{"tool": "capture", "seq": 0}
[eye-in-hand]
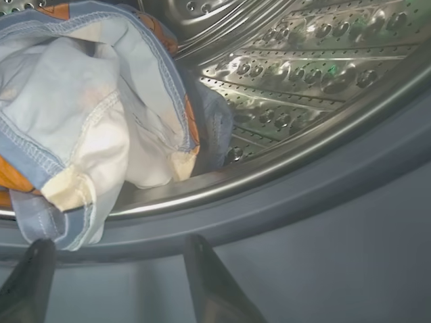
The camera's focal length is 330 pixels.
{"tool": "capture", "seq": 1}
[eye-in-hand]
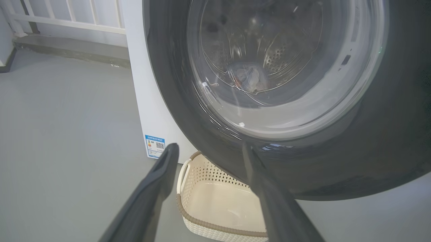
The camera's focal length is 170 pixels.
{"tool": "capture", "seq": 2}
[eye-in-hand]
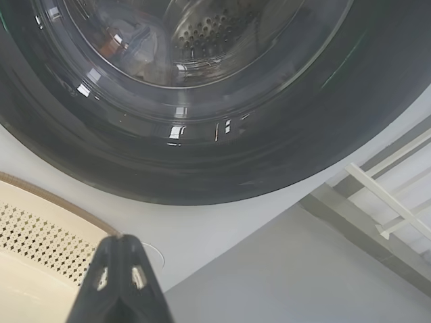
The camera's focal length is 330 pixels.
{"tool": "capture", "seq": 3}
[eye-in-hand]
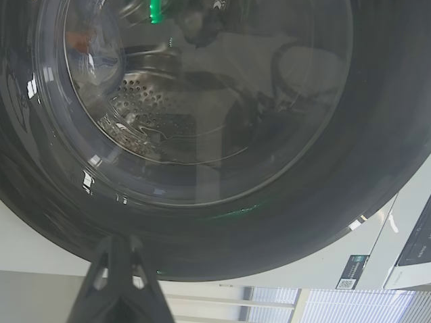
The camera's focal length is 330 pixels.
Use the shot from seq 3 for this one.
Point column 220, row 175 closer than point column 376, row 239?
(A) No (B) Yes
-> (B) Yes
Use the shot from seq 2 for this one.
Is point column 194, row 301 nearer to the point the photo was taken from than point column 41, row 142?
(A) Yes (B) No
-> (B) No
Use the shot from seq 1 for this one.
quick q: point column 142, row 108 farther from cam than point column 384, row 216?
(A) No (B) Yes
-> (A) No
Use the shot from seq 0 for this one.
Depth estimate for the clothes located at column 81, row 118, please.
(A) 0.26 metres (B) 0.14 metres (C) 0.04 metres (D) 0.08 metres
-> (B) 0.14 metres
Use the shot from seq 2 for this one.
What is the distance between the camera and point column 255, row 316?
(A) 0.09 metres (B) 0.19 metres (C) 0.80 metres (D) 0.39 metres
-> (C) 0.80 metres
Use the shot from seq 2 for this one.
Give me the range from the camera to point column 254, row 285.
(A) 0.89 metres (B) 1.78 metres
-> (A) 0.89 metres
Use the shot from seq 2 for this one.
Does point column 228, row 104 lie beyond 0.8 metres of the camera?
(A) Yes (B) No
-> (B) No
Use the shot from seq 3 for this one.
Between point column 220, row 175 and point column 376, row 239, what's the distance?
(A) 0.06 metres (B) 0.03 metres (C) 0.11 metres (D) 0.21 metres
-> (D) 0.21 metres
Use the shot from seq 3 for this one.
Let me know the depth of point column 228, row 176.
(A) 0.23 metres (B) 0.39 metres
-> (B) 0.39 metres
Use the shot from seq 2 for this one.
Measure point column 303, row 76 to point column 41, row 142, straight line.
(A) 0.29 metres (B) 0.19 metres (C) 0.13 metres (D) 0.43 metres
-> (A) 0.29 metres
